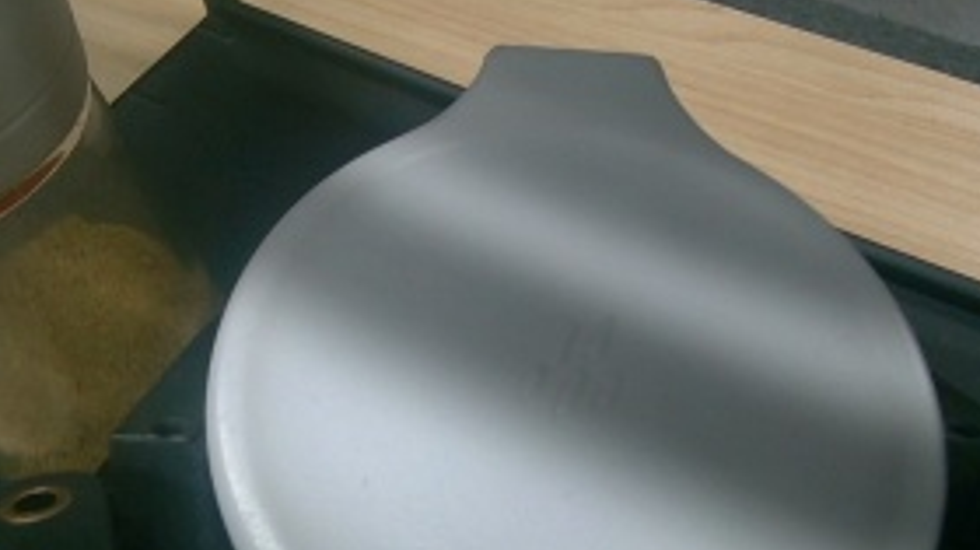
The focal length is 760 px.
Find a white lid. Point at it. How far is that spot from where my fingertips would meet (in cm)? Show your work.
Where the fingertips would meet: at (517, 343), depth ≈ 11.2 cm
White lid: at (575, 429), depth ≈ 7.2 cm
Ahead = object depth - fingertip depth = 7.2 - 11.2 = -4.0 cm
Right of the fingertips ≈ 0.2 cm
Down from the fingertips ≈ 0.6 cm
Straight-line distance = sqrt(ahead^2 + right^2 + down^2) = sqrt((-4.0)^2 + 0.2^2 + 0.6^2) = 4.0 cm
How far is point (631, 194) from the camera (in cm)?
8.6
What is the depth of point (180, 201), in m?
0.29
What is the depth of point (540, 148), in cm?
9.0
